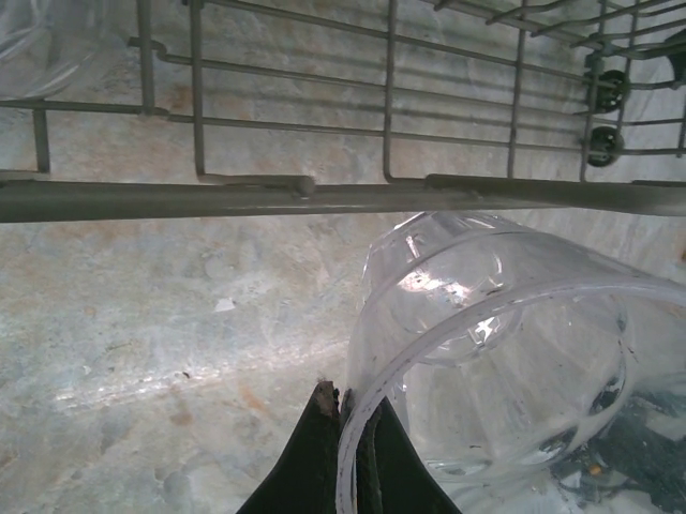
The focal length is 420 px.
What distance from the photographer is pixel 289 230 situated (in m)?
0.265

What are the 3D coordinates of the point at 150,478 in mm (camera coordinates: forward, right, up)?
(248, -114, -131)

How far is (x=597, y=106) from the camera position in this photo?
0.371m

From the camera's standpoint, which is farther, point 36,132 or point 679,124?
point 679,124

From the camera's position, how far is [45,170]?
0.653 ft

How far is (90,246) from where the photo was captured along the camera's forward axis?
214mm

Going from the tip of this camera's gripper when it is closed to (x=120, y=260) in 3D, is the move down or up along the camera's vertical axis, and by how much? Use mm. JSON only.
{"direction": "up", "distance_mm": 32}

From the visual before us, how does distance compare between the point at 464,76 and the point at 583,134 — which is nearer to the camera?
the point at 464,76

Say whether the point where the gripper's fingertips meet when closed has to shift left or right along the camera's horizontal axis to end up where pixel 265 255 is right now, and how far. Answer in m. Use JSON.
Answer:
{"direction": "left", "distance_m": 0.049}

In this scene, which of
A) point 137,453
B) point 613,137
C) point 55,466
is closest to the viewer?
point 55,466

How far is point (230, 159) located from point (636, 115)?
42.0cm

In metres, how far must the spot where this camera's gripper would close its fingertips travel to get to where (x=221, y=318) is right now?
0.174

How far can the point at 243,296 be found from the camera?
258 mm

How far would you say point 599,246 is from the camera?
435 millimetres

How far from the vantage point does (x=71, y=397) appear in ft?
0.720

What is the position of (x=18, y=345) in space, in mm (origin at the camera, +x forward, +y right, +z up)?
(205, -160, -43)

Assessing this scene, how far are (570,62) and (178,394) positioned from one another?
40.8 centimetres

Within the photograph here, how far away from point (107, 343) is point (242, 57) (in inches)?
6.83

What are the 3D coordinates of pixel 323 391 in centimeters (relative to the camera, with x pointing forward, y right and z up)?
(8.6, -0.4, -2.7)

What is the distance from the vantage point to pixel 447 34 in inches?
11.72

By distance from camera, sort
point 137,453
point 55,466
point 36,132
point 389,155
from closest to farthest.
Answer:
point 36,132 < point 55,466 < point 137,453 < point 389,155

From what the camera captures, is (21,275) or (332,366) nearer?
(21,275)

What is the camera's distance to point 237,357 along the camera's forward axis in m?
0.262

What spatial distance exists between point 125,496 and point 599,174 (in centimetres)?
47.4

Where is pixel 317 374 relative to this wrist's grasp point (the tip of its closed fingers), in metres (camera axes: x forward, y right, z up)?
(0.197, -0.018, -0.047)

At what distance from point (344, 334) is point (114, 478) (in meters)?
0.162

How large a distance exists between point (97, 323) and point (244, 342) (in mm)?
83
